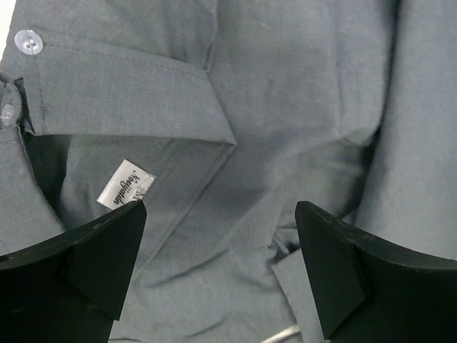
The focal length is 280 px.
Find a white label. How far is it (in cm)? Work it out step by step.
Position in the image: (126, 184)
Opposite edges: (111, 179), (140, 198)
Size in pixels = √((140 - 111)² + (198 - 179)²) = 35 px
Actual size ≈ 2.3 cm
Distance = focal length · actual size / size in pixels = 280 · 2.3 / 35 = 18.4 cm
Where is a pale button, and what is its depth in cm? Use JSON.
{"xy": [28, 42], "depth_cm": 14.9}
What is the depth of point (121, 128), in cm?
15.6
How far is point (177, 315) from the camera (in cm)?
22.9
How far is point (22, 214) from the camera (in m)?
0.17
